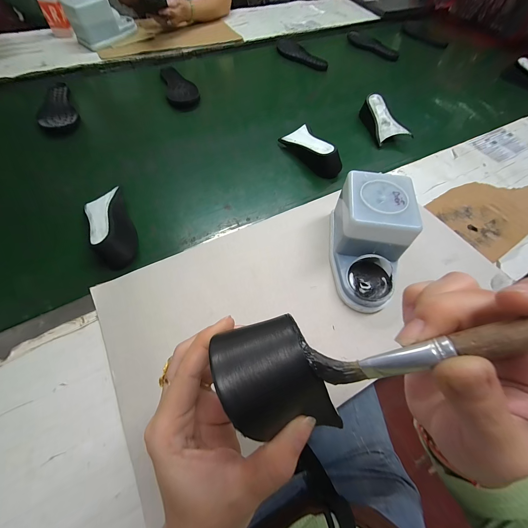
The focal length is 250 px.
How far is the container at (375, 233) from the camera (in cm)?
37.2
